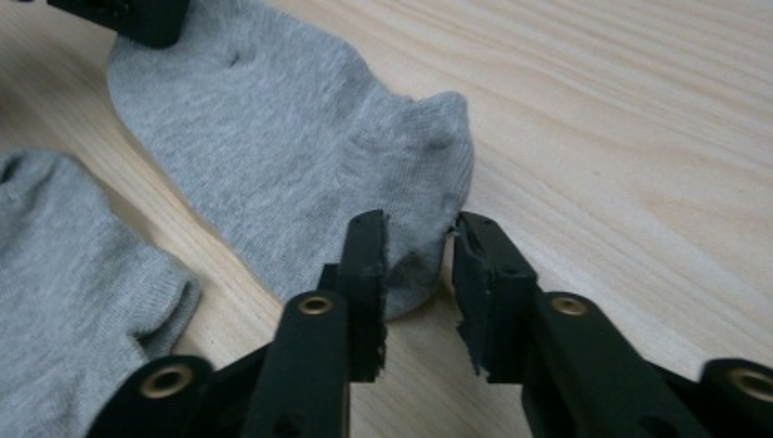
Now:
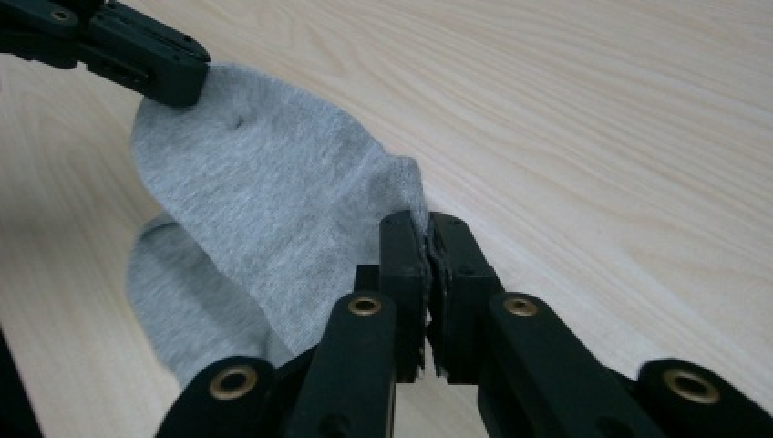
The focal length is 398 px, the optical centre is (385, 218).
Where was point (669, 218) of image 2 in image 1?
[699, 146]
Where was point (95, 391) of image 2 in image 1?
out of view
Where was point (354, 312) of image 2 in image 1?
on the gripper
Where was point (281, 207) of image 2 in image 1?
moved
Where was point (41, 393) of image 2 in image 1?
out of view
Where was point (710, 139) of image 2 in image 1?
[748, 30]
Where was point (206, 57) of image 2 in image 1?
moved
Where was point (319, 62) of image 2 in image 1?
out of view
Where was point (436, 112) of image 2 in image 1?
[361, 21]
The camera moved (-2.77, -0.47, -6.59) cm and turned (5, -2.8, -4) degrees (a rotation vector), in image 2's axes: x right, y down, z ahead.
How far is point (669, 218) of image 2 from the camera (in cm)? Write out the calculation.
In image 1: (699, 146)
Lens distortion: small
Corrected for the turn = (699, 146) rotated by (-5, 2.8, 4) degrees = (732, 202)
Parallax in x = 732 - 669 = 63 px
Pixels from centre = 732 - 385 = 347 px
Depth = (focal length · move right - pixels from centre · move ahead) / parallax = (398 · (-2.77) - 347 · (-6.59)) / 63 = (-1102.46 - (-2286.73)) / 63 = 1184.27 / 63 = 18.8 cm
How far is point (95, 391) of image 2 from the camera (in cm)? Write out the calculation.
In image 1: out of view, so can't triangulate
Depth by eye ≈ 17.8 cm
